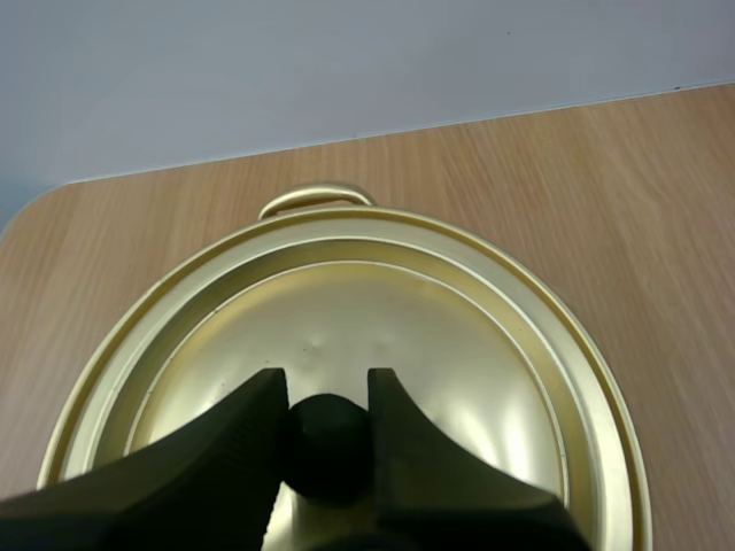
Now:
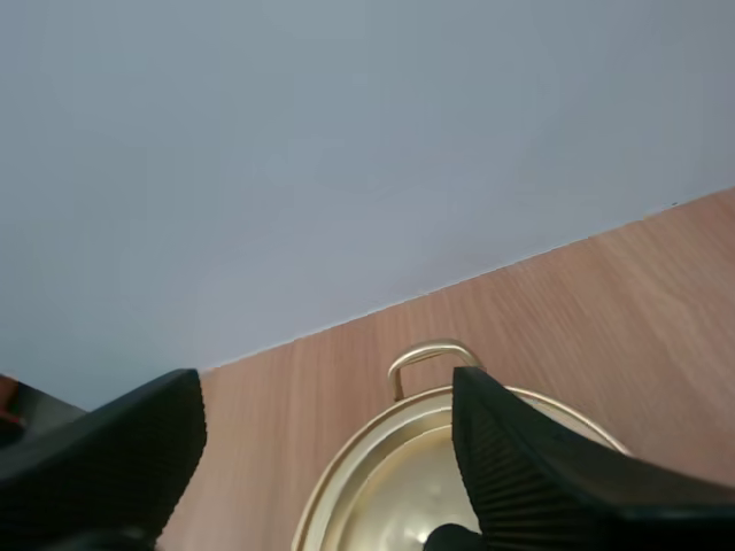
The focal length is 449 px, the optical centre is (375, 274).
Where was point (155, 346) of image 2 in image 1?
out of view
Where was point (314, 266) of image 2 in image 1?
[221, 60]
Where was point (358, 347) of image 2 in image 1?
[267, 185]
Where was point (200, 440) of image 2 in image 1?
on the gripper
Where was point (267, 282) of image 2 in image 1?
[152, 69]
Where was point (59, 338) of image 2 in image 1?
out of view
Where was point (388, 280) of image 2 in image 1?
[319, 106]
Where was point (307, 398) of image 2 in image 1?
[192, 236]
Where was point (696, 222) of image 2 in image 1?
[695, 114]
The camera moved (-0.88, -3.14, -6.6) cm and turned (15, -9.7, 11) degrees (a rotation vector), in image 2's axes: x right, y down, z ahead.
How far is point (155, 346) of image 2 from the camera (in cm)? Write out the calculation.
Match in image 1: out of view, so can't triangulate
Depth by eye ≈ 41.2 cm
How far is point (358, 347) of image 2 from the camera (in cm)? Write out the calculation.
Match in image 1: (267, 185)
Lens distortion: small
Corrected for the turn = (267, 185) rotated by (-15, 9.7, -11) degrees = (343, 318)
Disparity in y = 318 - 347 = -29 px
Pixels from centre = 318 - 274 = 44 px
Depth = (focal length · move down - pixels from centre · move ahead) / disparity = (449 · (-3.14) - 44 · (-6.6)) / (-29) = (-1409.86 - (-290.4)) / (-29) = -1119.46 / (-29) = 38.6 cm
